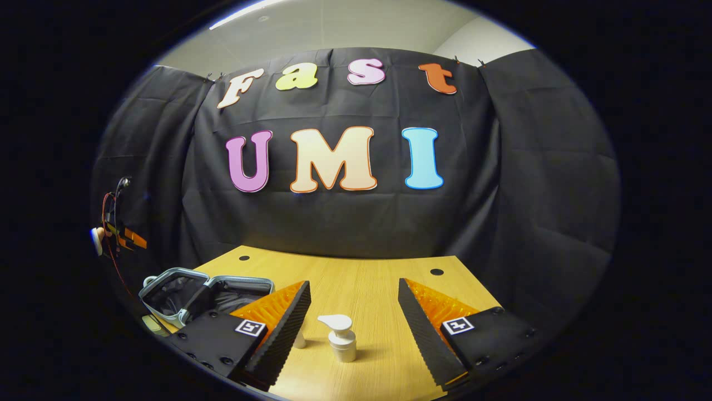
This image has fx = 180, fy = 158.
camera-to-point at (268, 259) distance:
75.0 centimetres
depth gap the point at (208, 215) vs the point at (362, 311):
33.4 centimetres
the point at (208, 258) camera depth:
82.4 centimetres
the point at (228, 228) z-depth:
80.5 centimetres
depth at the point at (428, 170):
73.5 centimetres
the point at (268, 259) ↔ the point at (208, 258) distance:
56.1 centimetres
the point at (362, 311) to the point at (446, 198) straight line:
62.9 centimetres
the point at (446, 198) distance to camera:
74.1 centimetres
